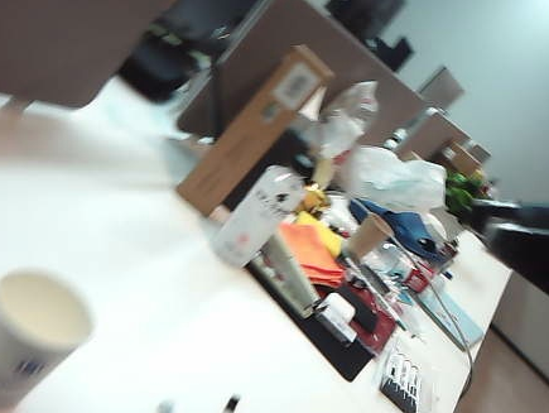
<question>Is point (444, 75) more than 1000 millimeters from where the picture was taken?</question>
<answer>yes</answer>
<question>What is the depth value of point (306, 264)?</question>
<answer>973 millimeters</answer>
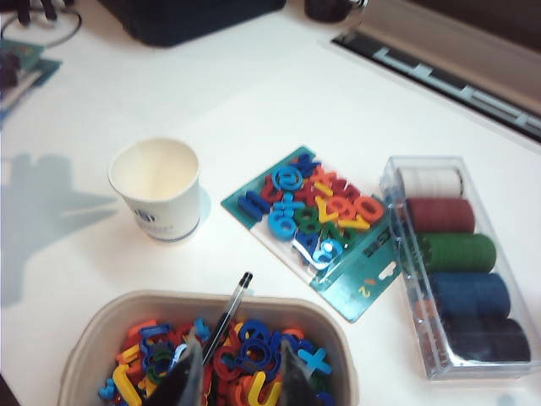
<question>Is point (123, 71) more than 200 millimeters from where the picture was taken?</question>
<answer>yes</answer>
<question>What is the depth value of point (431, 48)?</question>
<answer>593 millimeters</answer>
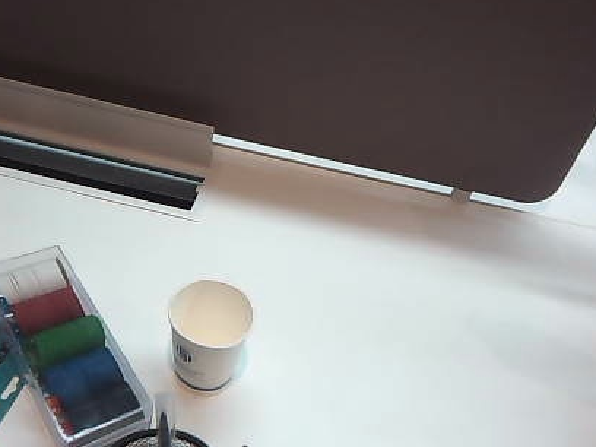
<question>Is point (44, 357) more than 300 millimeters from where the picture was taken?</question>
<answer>yes</answer>
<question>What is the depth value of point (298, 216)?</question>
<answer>791 millimeters</answer>
